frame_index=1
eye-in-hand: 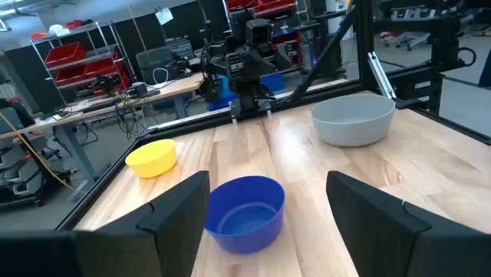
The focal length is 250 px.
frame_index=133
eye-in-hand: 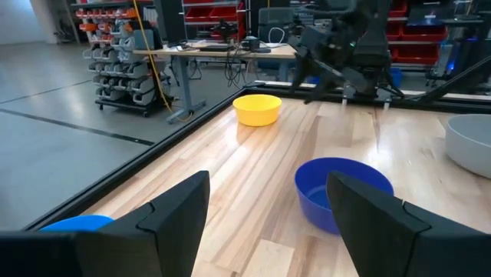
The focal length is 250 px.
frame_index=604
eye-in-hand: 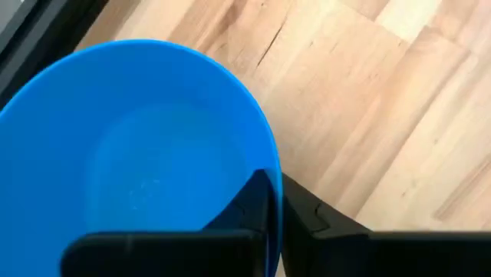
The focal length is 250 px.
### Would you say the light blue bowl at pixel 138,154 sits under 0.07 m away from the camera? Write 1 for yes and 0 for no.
0

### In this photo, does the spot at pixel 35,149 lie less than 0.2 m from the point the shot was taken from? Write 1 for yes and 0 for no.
1

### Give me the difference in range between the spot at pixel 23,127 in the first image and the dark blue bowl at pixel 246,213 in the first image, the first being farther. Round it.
1.7 m.

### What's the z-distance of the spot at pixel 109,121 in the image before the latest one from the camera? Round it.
2.7 m.

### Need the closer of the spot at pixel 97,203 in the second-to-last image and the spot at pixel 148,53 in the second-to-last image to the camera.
The spot at pixel 97,203 in the second-to-last image.

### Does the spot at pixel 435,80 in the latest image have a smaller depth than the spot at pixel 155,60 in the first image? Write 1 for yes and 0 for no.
1

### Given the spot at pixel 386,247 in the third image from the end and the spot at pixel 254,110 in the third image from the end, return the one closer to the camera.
The spot at pixel 386,247 in the third image from the end.

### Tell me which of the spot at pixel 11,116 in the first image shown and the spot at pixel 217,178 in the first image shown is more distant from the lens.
The spot at pixel 11,116 in the first image shown.

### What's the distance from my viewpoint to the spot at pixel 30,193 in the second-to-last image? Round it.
1.6 m.

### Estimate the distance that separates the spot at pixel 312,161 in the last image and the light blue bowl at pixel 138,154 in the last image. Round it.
0.1 m.

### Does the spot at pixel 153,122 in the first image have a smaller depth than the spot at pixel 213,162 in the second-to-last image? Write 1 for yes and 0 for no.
0

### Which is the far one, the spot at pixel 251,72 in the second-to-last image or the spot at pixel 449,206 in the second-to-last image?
The spot at pixel 251,72 in the second-to-last image.

